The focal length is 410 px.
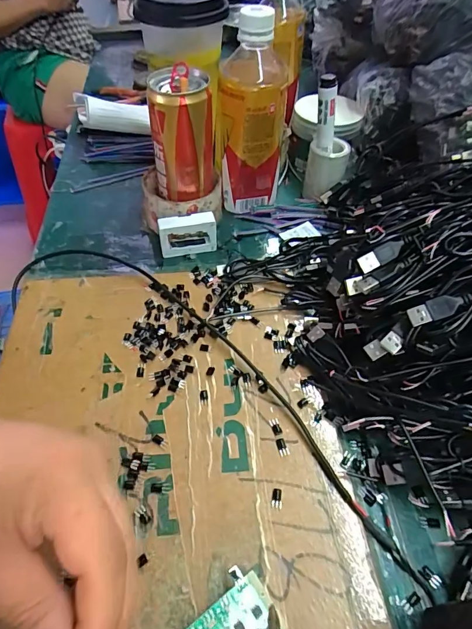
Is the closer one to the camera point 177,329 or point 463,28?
point 177,329

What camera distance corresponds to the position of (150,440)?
0.962 ft

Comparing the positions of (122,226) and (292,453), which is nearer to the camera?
(292,453)

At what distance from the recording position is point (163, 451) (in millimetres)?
288

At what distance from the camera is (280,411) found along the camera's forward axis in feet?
1.023

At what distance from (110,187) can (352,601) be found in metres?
0.465

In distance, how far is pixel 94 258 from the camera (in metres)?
0.407

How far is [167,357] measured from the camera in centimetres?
33.8

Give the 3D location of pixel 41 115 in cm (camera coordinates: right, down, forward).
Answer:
(-54.4, -55.7, 111.2)

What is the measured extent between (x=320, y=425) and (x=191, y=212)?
0.774ft

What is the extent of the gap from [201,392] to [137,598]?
5.31 inches

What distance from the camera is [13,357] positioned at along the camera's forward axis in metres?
0.333

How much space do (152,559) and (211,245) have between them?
28.3cm

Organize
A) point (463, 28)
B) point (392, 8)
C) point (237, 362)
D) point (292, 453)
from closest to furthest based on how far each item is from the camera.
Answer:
point (292, 453) < point (237, 362) < point (463, 28) < point (392, 8)

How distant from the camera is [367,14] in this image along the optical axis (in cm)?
52.3

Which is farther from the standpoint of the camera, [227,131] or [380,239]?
[227,131]

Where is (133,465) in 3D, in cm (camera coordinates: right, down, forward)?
(-7.1, 10.3, 28.0)

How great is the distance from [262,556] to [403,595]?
8.2cm

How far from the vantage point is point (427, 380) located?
298 mm

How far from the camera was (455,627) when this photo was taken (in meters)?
0.218

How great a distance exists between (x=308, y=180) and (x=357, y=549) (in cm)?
37.3

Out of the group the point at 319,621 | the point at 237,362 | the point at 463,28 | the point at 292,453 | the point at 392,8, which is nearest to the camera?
the point at 319,621

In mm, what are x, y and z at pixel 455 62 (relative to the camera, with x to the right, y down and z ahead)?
(212, -245, 406)
